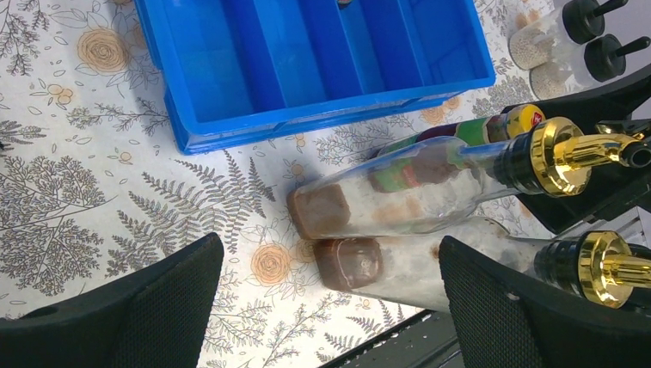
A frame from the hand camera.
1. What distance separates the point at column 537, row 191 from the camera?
Roughly 16.2 cm
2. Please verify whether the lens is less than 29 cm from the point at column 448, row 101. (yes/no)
No
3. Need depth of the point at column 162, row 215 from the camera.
Roughly 32.3 cm
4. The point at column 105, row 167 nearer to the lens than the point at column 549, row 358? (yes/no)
No
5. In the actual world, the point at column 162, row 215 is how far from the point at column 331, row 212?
Roughly 14.7 cm
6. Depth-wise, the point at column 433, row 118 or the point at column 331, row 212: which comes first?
The point at column 331, row 212
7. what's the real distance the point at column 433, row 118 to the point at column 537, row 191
Roughly 33.8 cm
